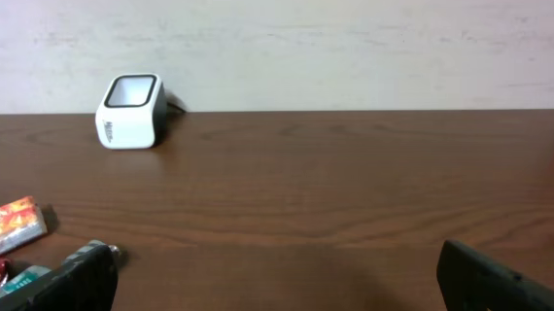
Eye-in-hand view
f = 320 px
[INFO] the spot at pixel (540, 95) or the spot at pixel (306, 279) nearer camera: The spot at pixel (306, 279)
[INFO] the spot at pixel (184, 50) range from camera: 0.549 metres
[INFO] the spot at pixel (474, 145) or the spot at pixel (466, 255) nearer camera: The spot at pixel (466, 255)
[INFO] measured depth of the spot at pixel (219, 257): 0.305 metres
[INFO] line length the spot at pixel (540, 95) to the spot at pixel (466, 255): 0.675 metres
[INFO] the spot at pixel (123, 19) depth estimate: 0.526 metres
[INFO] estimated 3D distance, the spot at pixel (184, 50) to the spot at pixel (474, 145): 0.498 metres
